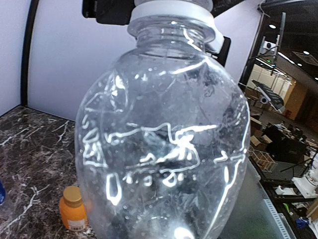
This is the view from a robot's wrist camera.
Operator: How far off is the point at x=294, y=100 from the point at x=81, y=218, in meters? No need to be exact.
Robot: 5.33 meters
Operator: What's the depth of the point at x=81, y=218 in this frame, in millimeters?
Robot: 276 millimeters
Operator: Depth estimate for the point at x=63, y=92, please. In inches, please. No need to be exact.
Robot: 28 inches
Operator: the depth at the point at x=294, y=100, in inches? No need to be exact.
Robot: 144 inches
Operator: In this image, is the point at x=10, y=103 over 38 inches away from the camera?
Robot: Nope
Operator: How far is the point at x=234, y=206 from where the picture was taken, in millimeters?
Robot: 500 millimeters
